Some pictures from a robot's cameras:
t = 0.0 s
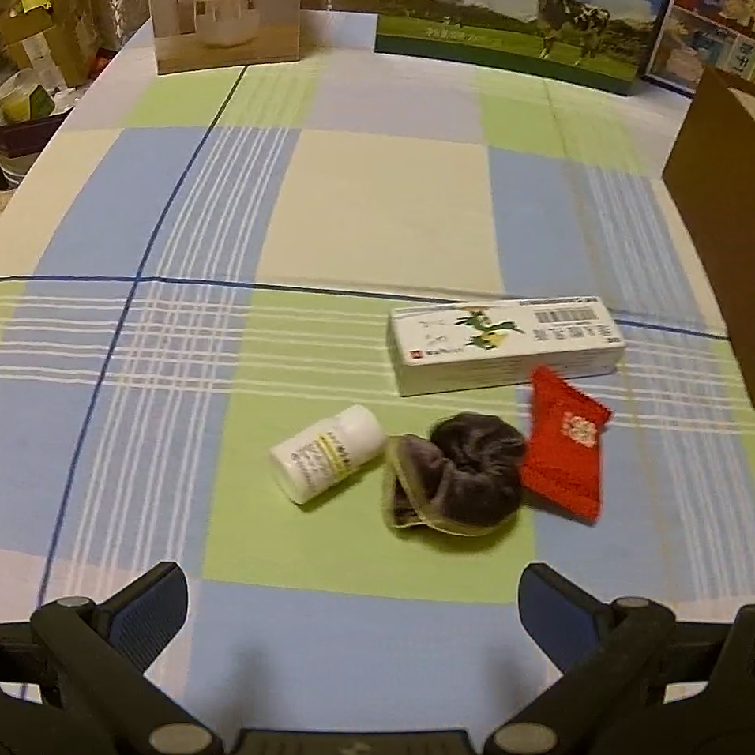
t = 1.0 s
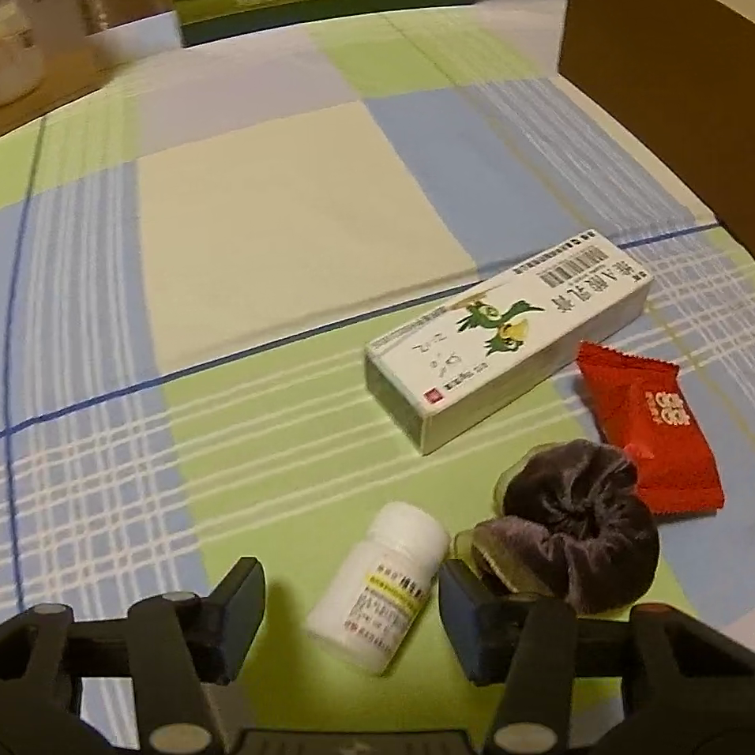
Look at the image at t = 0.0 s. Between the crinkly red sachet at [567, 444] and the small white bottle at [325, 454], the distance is 4.3 inches.
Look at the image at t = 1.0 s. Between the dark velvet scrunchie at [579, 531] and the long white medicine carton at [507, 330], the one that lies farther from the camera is the long white medicine carton.
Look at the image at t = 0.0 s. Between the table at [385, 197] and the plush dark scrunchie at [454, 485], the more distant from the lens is the table.
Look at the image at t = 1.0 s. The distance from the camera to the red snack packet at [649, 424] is 7.3 inches.
